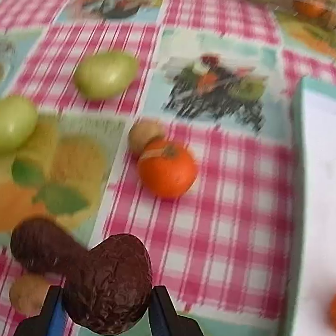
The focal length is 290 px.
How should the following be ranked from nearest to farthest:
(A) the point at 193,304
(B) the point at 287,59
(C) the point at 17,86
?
1. (A) the point at 193,304
2. (C) the point at 17,86
3. (B) the point at 287,59

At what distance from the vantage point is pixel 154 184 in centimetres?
16.8

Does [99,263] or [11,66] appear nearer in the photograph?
[99,263]

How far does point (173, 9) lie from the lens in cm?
29.4

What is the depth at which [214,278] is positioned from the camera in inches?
6.36

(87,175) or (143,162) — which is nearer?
(143,162)

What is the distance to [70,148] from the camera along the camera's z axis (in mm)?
203

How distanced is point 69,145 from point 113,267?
12.7 cm

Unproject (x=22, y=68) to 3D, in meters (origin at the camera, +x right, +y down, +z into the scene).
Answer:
(-0.136, -0.105, 0.250)

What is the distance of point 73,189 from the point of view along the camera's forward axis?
0.186 metres

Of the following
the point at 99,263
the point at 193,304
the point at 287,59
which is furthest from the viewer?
the point at 287,59

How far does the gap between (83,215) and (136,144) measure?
57 millimetres

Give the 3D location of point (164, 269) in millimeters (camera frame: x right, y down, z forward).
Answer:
(-1, 59, 163)

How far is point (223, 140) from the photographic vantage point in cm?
21.1

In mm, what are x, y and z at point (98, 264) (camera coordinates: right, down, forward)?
(-25, 36, 101)

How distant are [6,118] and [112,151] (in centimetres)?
7.9

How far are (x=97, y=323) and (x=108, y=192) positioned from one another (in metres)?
0.104

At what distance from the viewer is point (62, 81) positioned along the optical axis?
238 mm

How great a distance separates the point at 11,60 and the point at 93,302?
269mm

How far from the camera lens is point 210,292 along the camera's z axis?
15.7cm

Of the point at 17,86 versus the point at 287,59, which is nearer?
the point at 17,86

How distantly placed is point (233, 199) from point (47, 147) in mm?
138

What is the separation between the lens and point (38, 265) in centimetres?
13.7
